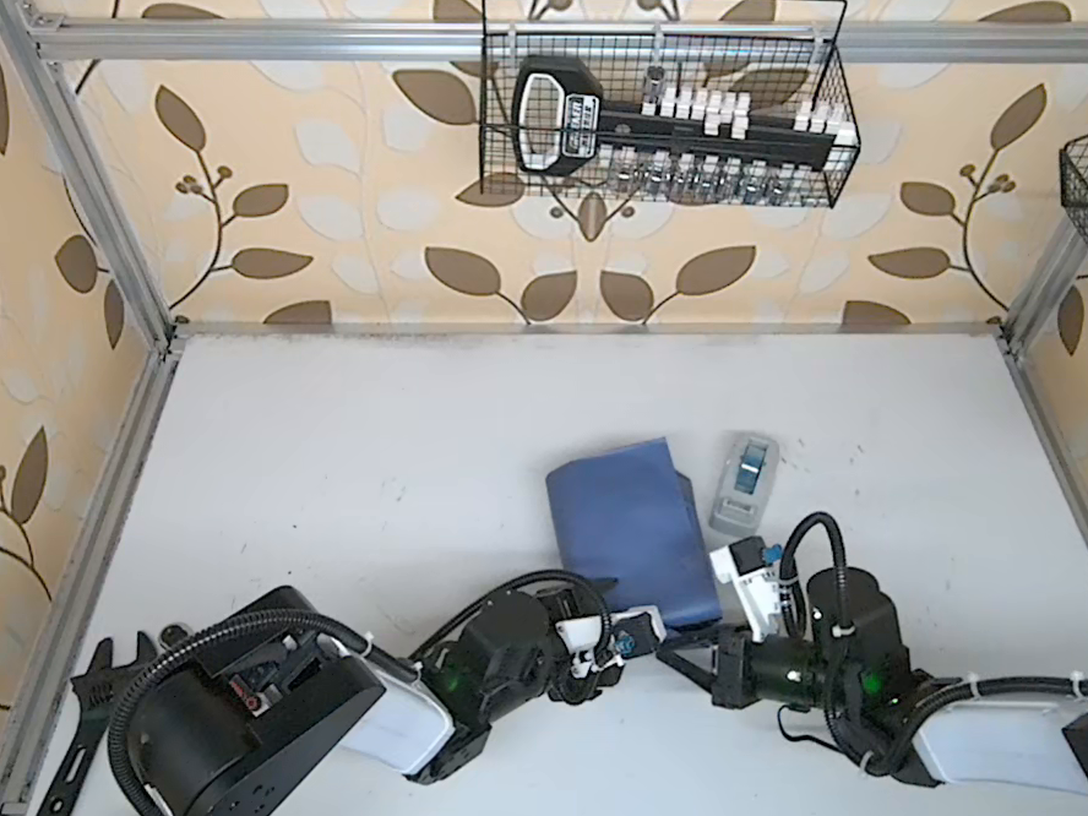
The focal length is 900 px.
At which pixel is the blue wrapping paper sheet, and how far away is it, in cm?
(630, 520), 95.3 cm
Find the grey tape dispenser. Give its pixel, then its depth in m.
(749, 476), 1.020 m
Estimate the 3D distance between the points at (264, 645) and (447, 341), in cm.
74.3
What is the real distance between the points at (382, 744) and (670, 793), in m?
0.357
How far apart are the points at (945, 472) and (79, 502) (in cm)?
104.3
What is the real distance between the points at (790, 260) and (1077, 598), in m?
0.517
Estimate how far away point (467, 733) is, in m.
0.699
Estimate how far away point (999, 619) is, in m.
0.953
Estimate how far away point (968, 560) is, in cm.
100.1
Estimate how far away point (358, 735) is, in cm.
52.6
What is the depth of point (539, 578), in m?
0.801
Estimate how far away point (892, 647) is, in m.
0.714
